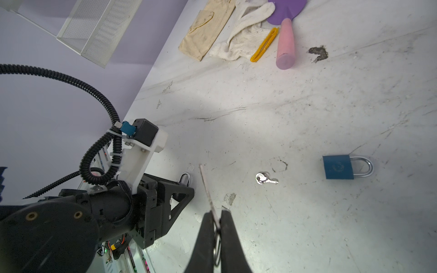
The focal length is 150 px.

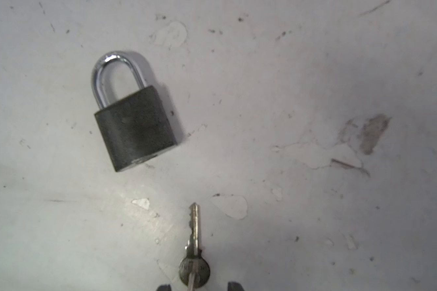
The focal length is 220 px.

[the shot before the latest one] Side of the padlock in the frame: right.
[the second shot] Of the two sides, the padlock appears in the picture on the left.
